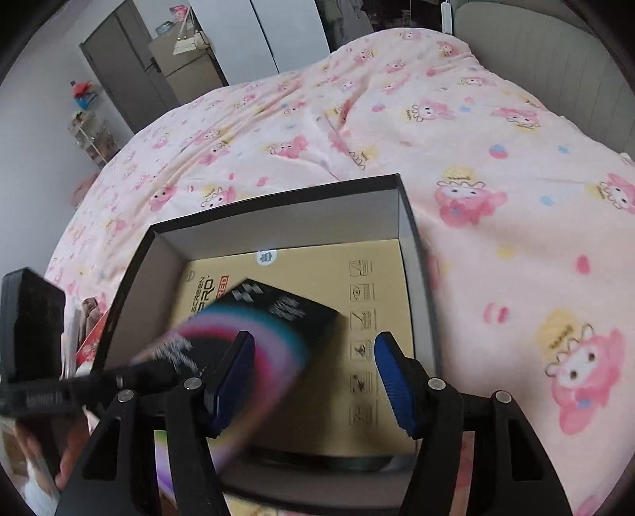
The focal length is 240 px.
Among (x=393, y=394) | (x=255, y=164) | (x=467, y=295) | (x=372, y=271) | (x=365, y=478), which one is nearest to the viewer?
(x=393, y=394)

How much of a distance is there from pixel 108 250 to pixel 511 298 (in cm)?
69.0

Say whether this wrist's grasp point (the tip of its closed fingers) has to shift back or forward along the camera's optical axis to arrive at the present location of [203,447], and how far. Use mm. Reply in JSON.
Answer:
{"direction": "back", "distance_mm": 79}

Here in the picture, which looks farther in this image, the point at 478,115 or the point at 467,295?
the point at 478,115

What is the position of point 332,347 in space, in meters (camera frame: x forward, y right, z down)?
(0.203, 0.016, 0.065)

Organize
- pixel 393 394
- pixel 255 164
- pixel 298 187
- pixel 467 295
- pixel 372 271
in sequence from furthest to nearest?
pixel 255 164 → pixel 298 187 → pixel 372 271 → pixel 467 295 → pixel 393 394

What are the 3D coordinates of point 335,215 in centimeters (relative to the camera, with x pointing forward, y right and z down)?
(22.8, 2.0, -5.2)

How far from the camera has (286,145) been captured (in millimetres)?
417

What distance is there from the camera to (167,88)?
60.09 inches

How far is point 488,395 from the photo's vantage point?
132 mm

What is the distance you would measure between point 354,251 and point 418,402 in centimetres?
19.3

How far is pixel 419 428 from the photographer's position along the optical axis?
0.064 metres

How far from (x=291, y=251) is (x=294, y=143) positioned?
26.2 cm

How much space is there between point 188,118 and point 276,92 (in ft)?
1.156

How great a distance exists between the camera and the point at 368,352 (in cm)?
19.3

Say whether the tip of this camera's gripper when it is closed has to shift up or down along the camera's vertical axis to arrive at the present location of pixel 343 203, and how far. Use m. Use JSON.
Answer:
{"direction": "up", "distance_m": 0.097}

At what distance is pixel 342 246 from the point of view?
0.258 meters

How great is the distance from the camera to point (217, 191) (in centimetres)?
40.2

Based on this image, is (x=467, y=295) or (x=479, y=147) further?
(x=479, y=147)

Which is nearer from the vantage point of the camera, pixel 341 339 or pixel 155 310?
pixel 341 339

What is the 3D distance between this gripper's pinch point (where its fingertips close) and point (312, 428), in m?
0.100

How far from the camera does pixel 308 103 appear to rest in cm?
50.9

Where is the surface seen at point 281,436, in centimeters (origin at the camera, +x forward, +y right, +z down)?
(17.0, -2.8, 13.9)

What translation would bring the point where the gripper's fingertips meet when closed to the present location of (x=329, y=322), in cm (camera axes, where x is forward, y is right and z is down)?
(7.0, 1.1, 0.6)

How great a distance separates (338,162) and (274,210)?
0.148 metres

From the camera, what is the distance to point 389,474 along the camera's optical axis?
131 millimetres

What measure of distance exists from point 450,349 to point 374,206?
0.143m
